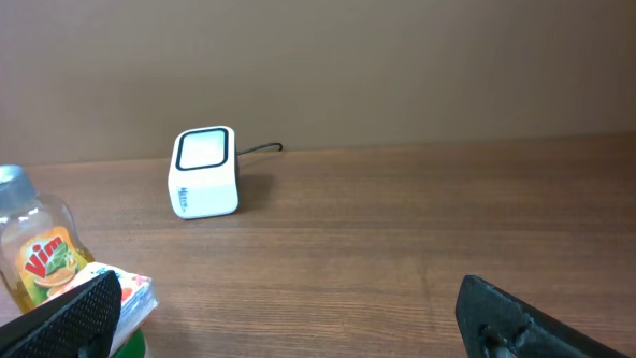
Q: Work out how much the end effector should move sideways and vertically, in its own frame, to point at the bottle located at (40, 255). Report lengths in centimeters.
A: 20.0 centimeters left / 11.1 centimeters down
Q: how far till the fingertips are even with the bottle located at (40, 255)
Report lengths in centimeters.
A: 14.8 centimeters
